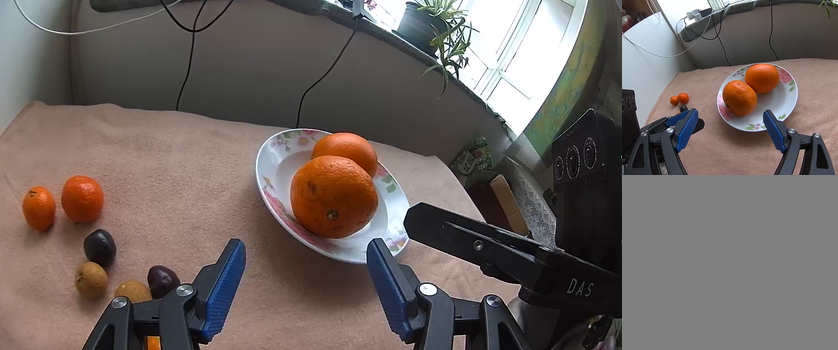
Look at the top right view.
As far as I can tell, the big orange at <740, 97> is 161 mm from the camera.
Seen from the camera, the spot at <757, 140> lies at a depth of 162 mm.
When the spot at <674, 41> and the floral plate at <793, 95> are compared by distance to the camera, the closer is the floral plate at <793, 95>.
How much farther the spot at <686, 53> is than the spot at <702, 147> from the camera: 377 mm.
The Euclidean distance from the big orange at <740, 97> to the floral plate at <793, 95> measures 105 mm.
The range from the camera to the spot at <759, 64> is 198 mm.
